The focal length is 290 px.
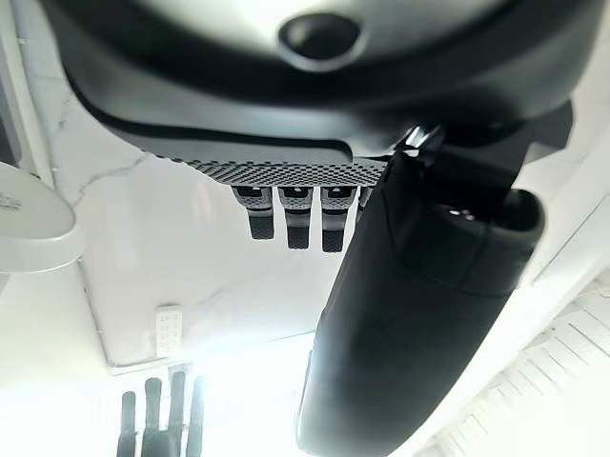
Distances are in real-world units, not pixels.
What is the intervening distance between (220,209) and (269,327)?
0.550 meters

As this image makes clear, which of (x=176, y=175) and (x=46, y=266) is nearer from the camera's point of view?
(x=46, y=266)

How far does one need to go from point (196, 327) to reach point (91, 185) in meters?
0.542

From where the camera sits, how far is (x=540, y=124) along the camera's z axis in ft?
0.163

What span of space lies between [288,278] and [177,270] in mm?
338

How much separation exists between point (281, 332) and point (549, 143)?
1.170 metres

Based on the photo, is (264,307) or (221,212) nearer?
(221,212)

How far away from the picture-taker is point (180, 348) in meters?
0.970

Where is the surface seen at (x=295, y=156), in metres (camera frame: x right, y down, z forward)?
(-0.006, -0.020, 0.068)

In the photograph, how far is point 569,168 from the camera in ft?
3.688

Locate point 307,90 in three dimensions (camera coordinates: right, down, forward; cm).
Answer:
(-0.2, -2.5, 4.8)

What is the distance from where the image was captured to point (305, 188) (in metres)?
0.141

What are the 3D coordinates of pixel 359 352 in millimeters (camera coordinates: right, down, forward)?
(9, 25, 66)

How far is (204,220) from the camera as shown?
2.382 ft

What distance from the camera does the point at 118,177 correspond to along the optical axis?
58.3cm

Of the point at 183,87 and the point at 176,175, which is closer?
the point at 183,87

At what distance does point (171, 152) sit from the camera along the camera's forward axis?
0.067m

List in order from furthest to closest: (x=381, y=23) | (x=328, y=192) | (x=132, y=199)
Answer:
(x=132, y=199) > (x=328, y=192) > (x=381, y=23)

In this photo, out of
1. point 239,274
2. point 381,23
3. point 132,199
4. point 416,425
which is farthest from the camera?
point 239,274

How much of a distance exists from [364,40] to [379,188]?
0.088 feet

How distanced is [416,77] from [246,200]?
128 millimetres

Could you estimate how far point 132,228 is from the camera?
2.156 ft

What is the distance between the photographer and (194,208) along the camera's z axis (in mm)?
697
